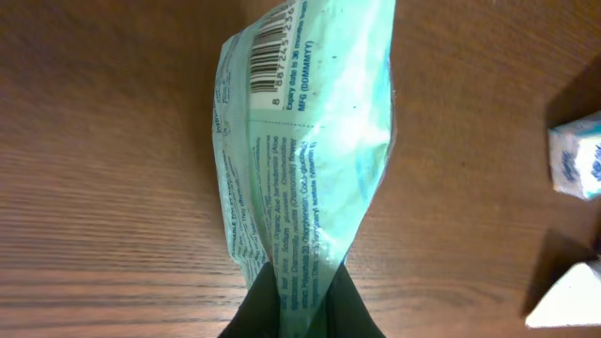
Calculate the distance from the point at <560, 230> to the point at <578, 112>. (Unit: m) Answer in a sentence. It's about 0.104 metres.
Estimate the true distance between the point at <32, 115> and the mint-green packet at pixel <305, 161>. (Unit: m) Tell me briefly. ~0.121 metres
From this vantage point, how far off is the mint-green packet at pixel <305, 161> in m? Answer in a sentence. It's about 0.062 metres away.
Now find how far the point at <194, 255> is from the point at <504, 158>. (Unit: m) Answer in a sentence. My estimate is 0.220 metres.
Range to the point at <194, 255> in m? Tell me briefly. Approximately 0.154 metres.
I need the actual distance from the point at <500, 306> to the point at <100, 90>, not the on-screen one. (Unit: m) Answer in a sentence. My estimate is 0.325 metres.
